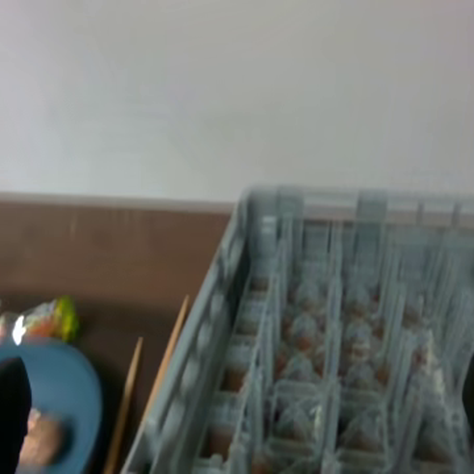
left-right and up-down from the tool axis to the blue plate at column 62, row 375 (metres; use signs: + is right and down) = -0.160, 0.191
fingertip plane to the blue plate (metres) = 0.209
